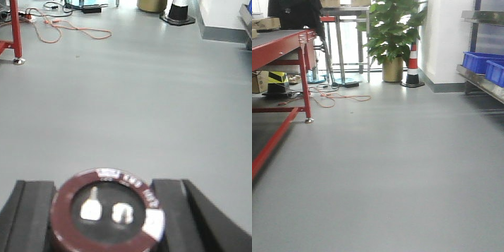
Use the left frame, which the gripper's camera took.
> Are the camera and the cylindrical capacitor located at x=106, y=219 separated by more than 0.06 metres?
yes
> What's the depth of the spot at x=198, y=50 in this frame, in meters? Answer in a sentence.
I'd say 2.60 metres.
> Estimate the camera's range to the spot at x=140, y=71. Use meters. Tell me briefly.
Roughly 2.31 metres from the viewpoint.
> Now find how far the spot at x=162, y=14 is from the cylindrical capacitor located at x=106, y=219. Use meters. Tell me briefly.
Approximately 3.13 metres.
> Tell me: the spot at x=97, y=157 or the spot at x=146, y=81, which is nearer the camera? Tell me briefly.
The spot at x=97, y=157, by the look of it.
